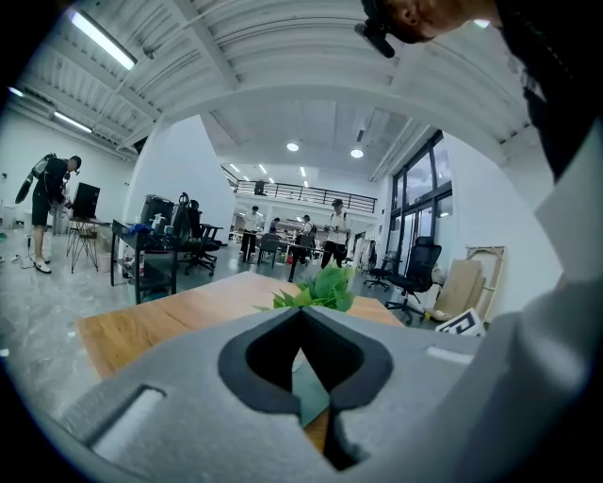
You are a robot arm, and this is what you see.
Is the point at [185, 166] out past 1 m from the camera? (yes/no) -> yes
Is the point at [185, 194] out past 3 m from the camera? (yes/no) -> no
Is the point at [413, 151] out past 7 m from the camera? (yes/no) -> no
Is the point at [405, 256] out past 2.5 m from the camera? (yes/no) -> yes
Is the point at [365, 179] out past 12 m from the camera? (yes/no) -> no
